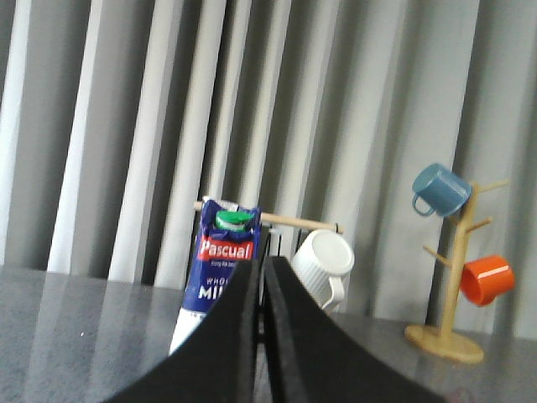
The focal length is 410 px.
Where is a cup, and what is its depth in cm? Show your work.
Location: (437, 185)
Endpoints: (415, 179), (458, 209)
Size in the image = √((458 − 415)² + (209 − 179)²) = 52 px
Actual size ≈ 9.3 cm
Distance from the camera = focal length × actual size / size in the image = 410 × 9.3 / 52 = 73.3 cm
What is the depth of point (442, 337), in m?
0.722
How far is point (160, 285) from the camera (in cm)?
78.1
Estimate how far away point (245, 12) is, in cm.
79.4
